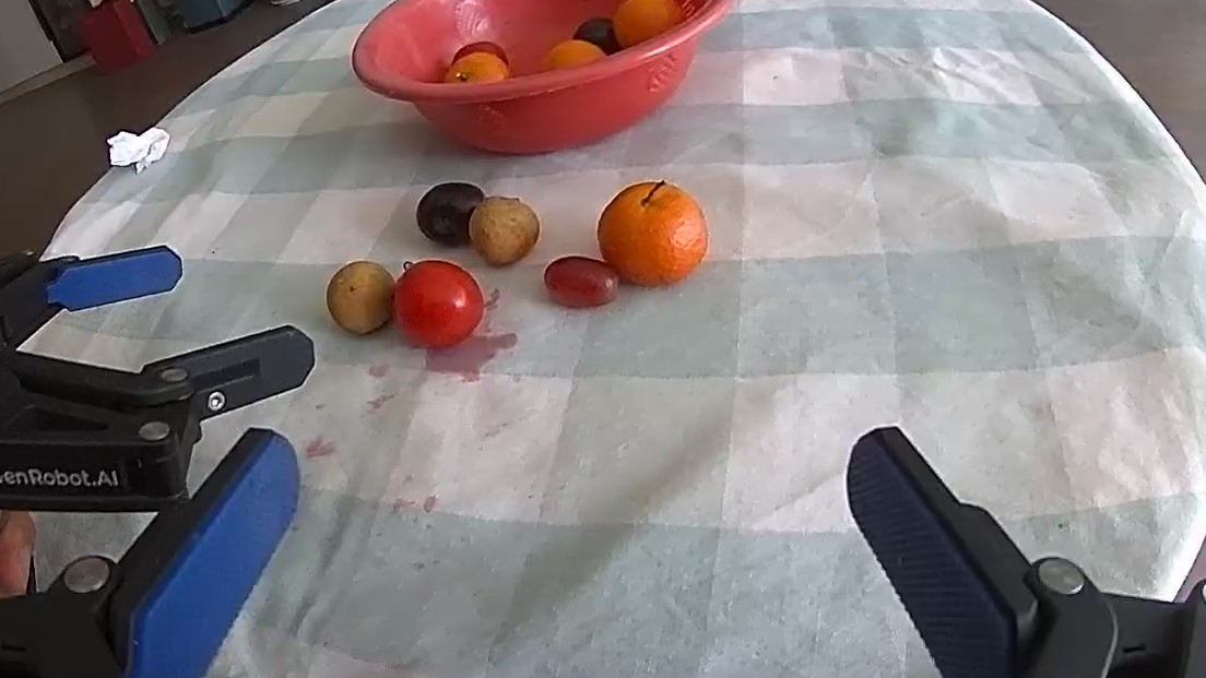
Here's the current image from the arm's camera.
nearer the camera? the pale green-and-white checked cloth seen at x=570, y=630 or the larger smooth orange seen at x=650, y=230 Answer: pale green-and-white checked cloth
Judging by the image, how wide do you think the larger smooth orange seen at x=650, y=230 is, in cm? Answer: 3.8
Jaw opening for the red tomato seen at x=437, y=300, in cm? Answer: 3.3
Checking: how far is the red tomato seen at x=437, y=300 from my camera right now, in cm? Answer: 22.8
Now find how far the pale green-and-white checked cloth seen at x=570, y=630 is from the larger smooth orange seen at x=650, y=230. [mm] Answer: 131
